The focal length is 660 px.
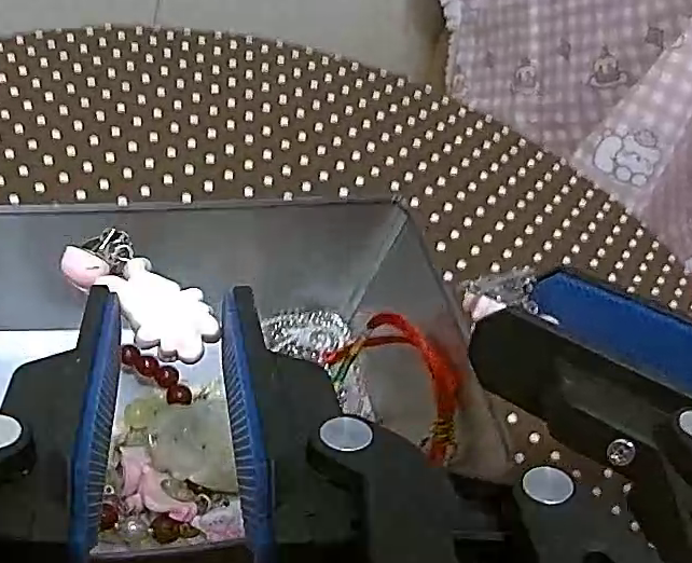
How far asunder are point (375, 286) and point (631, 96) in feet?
1.902

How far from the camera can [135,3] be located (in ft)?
2.618

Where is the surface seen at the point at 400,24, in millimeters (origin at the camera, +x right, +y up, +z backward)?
(99, 401, -1014)

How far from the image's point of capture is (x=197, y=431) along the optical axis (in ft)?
0.622

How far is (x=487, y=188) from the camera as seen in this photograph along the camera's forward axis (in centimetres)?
32.3

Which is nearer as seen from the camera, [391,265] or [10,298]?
[10,298]

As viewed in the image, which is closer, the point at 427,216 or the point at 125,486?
the point at 125,486

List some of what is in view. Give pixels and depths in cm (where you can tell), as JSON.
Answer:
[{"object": "round table", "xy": [60, 124], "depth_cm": 26.3}, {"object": "dark red bead bracelet", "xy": [157, 372]}, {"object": "red tassel cord", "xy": [441, 379]}, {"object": "pink charm", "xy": [168, 320], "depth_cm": 12.6}, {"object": "open silver tin", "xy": [157, 216], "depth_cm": 17.1}]

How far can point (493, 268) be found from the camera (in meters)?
0.293

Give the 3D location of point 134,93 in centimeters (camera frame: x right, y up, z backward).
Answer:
(-9.7, 8.6, -28.9)

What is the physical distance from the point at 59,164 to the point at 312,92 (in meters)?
0.135

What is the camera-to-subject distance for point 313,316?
0.758 ft

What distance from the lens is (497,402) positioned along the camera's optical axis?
0.249 metres

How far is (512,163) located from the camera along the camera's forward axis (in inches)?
13.41

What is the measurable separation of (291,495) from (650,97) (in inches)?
27.32

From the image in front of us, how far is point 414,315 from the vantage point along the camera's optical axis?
0.201 metres

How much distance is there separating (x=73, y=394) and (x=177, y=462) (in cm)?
10.4

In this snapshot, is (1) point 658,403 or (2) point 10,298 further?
(2) point 10,298
